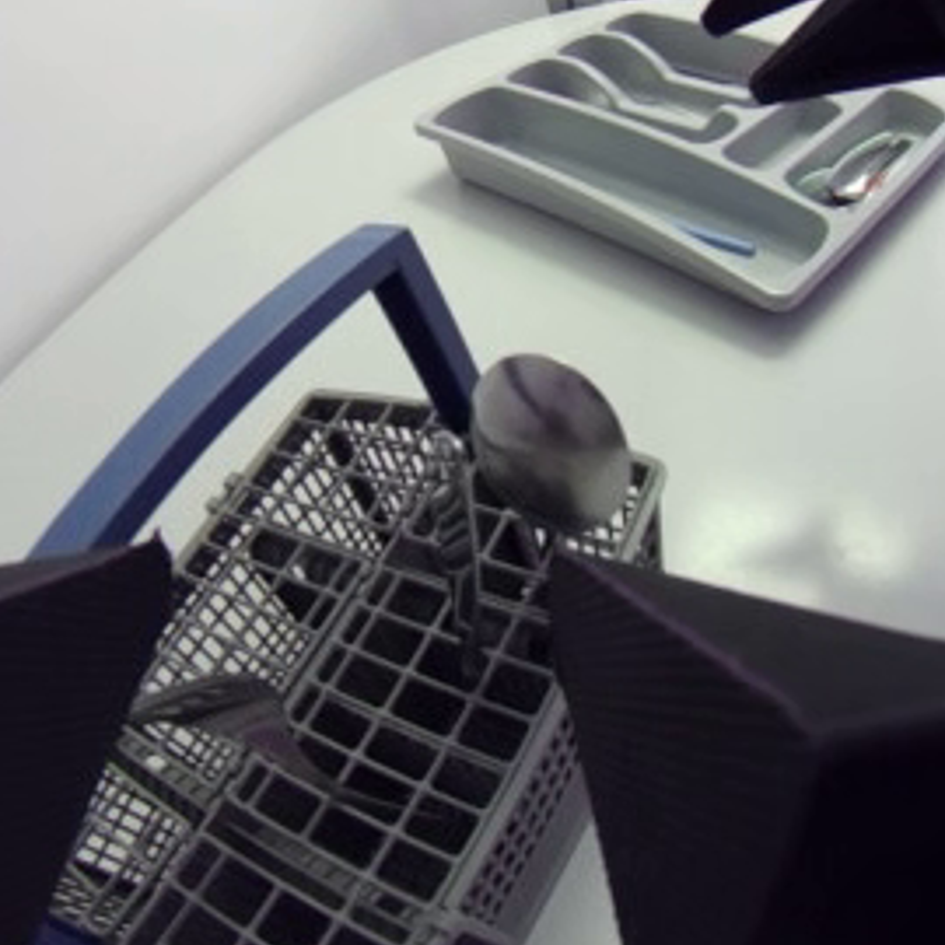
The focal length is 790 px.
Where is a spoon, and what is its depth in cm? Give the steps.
Location: (544, 435)
Endpoints: (472, 405), (629, 483)
Apparent size = sqrt((629 - 472)^2 + (483 - 405)^2) = 175 px
True size ≈ 4.1 cm
Distance = focal length * true size / apparent size = 790 * 4.1 / 175 = 18.5 cm
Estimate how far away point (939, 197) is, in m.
0.47
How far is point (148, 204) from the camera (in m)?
0.78
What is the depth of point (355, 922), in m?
0.16
